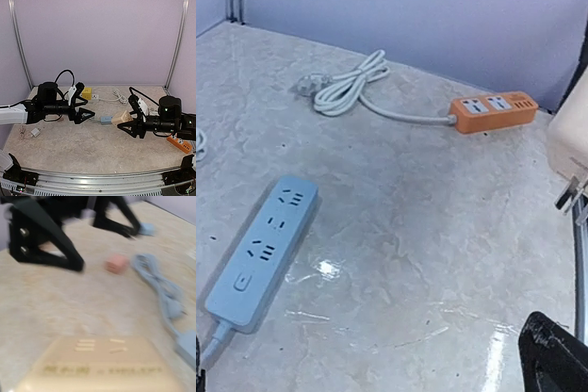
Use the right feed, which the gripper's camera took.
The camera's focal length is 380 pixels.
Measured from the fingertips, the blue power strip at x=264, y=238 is 26.3 centimetres away.
